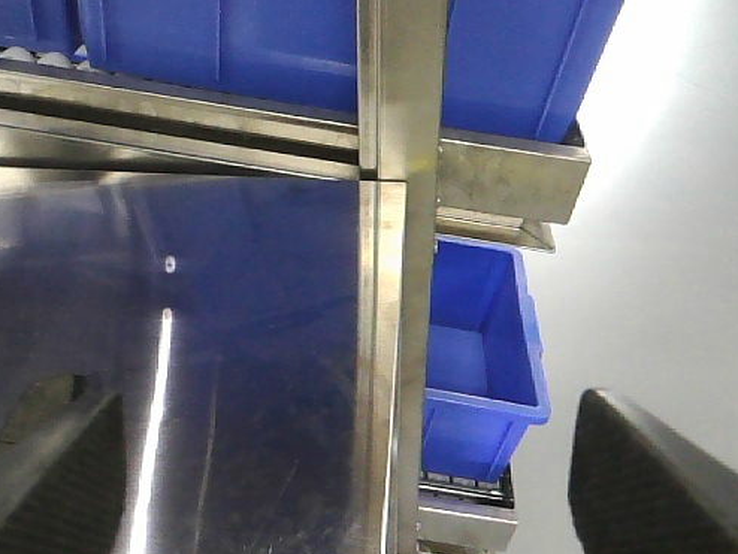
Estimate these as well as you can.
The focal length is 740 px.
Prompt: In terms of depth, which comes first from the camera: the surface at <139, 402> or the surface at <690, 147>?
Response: Between the surface at <139, 402> and the surface at <690, 147>, the one that comes first in depth is the surface at <139, 402>.

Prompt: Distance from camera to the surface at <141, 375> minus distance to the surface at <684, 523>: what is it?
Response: The surface at <141, 375> is farther from the camera than the surface at <684, 523> by 35.4cm.

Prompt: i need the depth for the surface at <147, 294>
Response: Along the camera's viewing axis, the surface at <147, 294> is 49.3cm out.

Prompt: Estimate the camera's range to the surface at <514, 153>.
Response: In camera coordinates, the surface at <514, 153> has a depth of 63.4cm.

